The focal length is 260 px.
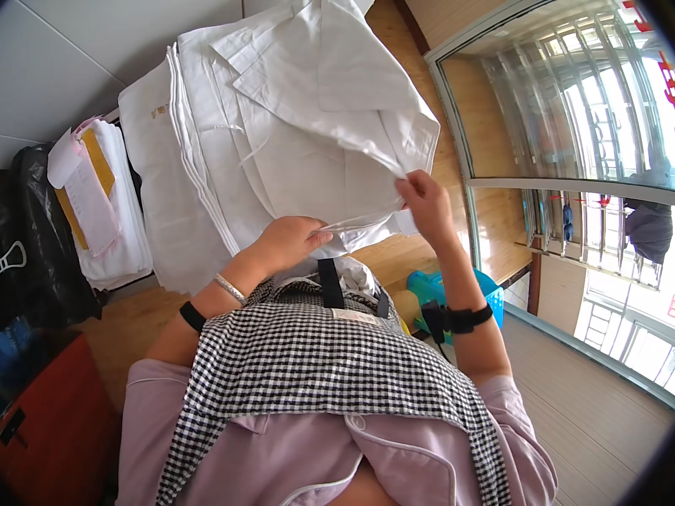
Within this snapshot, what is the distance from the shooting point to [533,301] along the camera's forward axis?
6.430 ft

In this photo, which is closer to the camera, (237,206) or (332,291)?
(332,291)

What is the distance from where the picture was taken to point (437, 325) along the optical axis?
0.384m

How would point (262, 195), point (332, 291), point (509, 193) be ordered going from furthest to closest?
point (509, 193) > point (262, 195) > point (332, 291)

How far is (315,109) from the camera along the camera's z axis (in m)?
0.441

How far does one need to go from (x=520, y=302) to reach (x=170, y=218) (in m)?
2.533

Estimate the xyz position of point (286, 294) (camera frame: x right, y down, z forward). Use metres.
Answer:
(-0.091, 0.075, 0.455)

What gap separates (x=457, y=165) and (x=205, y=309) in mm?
1642

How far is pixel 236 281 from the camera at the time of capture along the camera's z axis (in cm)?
32.7

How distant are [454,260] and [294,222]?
0.241 metres

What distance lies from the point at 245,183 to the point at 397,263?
120.4 centimetres

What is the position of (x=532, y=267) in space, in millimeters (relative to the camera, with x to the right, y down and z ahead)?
(1819, 159, 1900)

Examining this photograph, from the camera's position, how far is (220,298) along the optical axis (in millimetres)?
310

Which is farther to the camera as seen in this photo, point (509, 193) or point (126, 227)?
point (509, 193)

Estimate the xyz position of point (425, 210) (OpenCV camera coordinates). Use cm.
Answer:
(12.4, -5.9, 34.6)

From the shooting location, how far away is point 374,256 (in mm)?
1466

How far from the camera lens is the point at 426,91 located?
53.66 inches

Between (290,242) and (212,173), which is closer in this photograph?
(290,242)

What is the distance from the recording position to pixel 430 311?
1.276ft

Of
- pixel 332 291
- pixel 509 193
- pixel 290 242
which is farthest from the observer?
pixel 509 193

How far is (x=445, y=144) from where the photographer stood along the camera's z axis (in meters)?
1.442

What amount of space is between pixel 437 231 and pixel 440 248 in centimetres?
2.5

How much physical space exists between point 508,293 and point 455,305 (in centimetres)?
200.9
